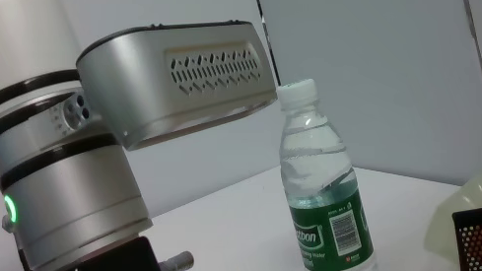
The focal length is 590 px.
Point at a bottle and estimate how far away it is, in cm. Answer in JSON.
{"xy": [324, 193], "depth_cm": 46.9}
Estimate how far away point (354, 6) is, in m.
0.75
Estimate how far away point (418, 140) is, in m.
0.71
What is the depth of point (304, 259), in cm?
49.2
